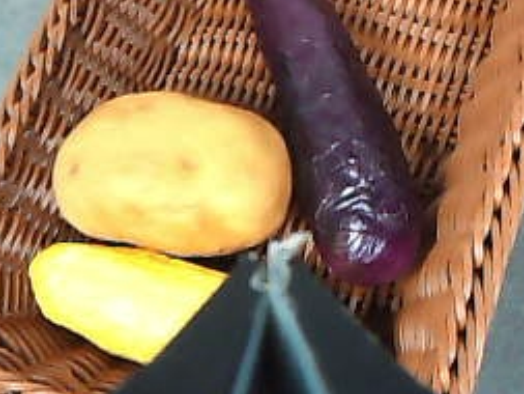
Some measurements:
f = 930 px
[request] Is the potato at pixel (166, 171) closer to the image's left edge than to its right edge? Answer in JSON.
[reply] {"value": "yes"}
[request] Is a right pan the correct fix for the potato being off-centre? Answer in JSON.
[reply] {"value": "no"}
